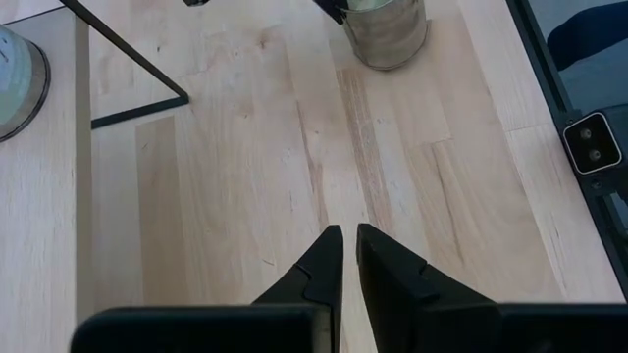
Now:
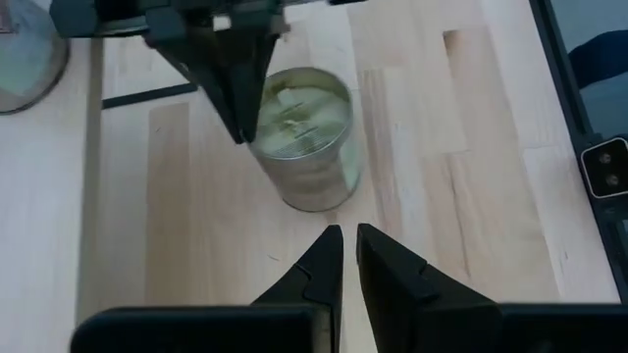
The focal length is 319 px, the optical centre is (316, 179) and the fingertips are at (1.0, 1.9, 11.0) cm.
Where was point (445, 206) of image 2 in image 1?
[434, 195]
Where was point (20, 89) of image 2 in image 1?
[4, 118]
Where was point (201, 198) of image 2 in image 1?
[192, 208]
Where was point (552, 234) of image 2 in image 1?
[542, 213]
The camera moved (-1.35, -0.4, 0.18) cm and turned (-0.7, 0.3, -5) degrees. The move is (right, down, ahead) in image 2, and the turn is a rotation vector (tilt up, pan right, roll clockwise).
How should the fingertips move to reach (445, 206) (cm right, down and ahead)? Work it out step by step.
Same point in image 1: (434, 195)
Lens distortion: small
Corrected for the turn = (434, 195) rotated by (0.7, -0.3, 5) degrees = (430, 201)
Shift in x = 430 − 445 = -15 px
Pixels from centre = 430 − 316 = 114 px
Depth = (focal length × move right − pixels from centre × move ahead) / shift = (319 × (-1.35) − 114 × 0.18) / (-15) = (-430.65 − 20.52) / (-15) = -451.17 / (-15) = 30.1 cm
Right of the camera = (x − centre x) × depth / focal length = (445 − 316) × 30.1 / 319 = 12.2 cm
Down from the camera = (y − centre y) × depth / focal length = (206 − 179) × 30.1 / 319 = 2.5 cm
From the fingertips = (right, down, depth) − fingertips = (12.2, 2.5, 30.1) − (1.0, 1.9, 11.0) = (11.2, 0.6, 19.1) cm
Is that point where the fingertips would close? no
